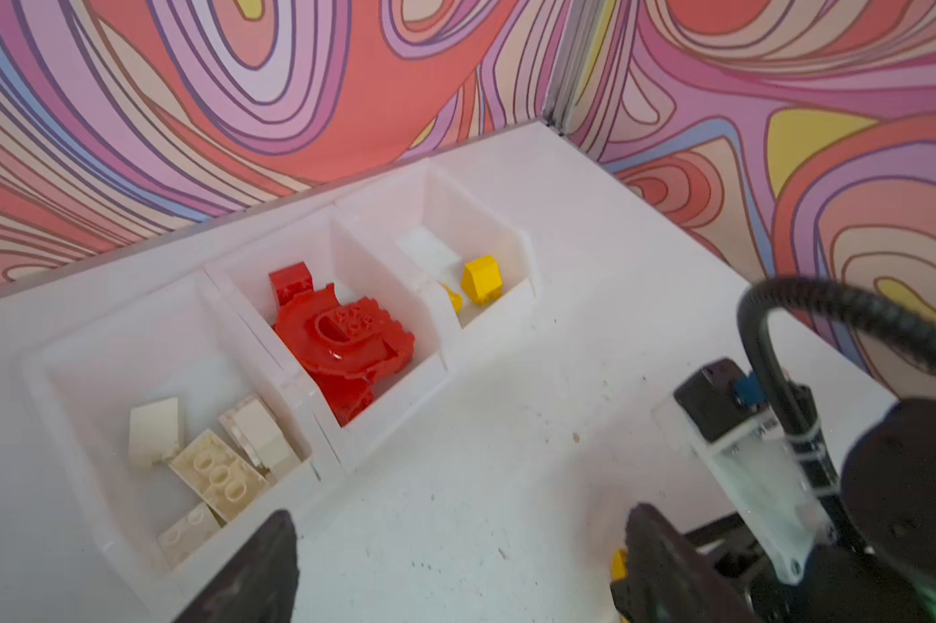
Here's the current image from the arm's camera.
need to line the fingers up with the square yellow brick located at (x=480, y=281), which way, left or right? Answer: right
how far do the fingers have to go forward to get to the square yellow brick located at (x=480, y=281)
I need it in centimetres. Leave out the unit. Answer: 34.2
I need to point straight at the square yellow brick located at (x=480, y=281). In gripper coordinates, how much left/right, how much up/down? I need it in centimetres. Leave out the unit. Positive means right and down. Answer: (3.0, 11.4)
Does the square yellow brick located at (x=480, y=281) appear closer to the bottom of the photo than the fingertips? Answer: no
